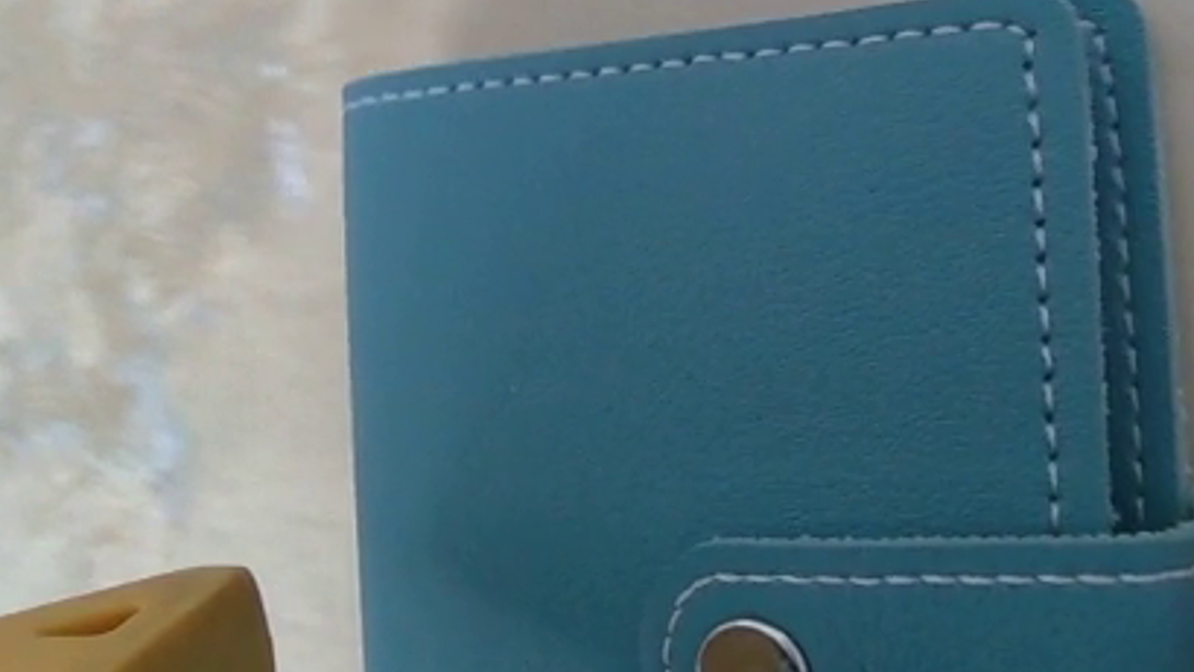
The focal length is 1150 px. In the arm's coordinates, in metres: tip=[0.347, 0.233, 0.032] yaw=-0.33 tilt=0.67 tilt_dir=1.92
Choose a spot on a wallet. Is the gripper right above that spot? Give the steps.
Wallet: pixel (795, 550)
Where the gripper would land: (743, 624)
Error right in the picture ≈ 0.006 m
Error up in the picture ≈ 0.007 m
Picture right, in the arm's axes = (cos(yaw), sin(yaw)) = (cos(-0.33), sin(-0.33)) = (0.946, -0.324)
Picture up, in the arm's axes = (-sin(yaw), cos(yaw)) = (0.324, 0.946)
Move = error right * picture right + error up * picture up = 0.006 * (0.946, -0.324) + 0.007 * (0.324, 0.946) = (0.008, 0.005) m
Target = tip + move = (0.347, 0.233) + (0.008, 0.005) = (0.355, 0.238) m
Distance to move = sqrt(0.008^2 + 0.005^2) = 0.009 m
Lined up (within 0.02 m)? 0.009 < 0.02, so yes
